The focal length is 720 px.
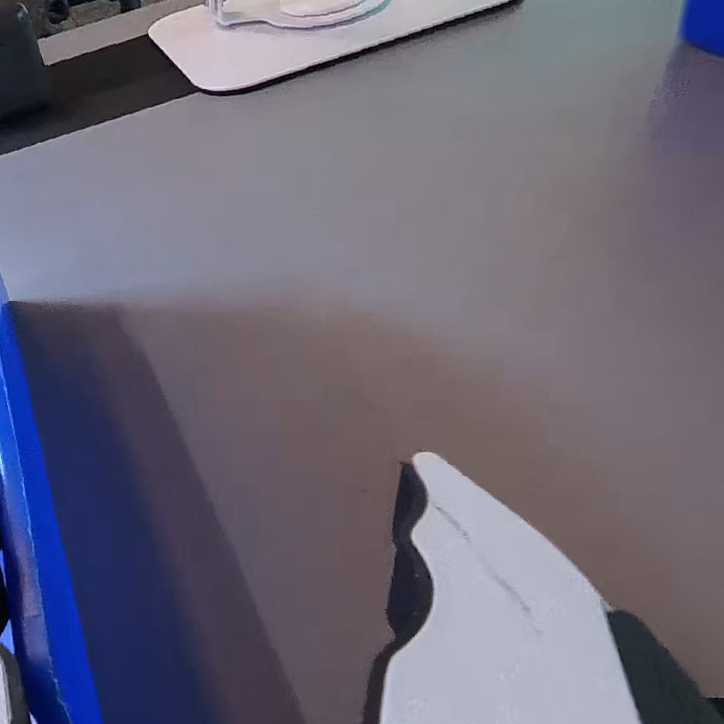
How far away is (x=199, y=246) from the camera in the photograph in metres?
0.35

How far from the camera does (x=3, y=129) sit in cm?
47.3

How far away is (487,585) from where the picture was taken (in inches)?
3.71

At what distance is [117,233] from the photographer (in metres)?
0.36

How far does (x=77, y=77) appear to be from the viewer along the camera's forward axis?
0.53m

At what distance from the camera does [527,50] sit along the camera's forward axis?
487mm

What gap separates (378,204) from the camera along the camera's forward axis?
0.37m
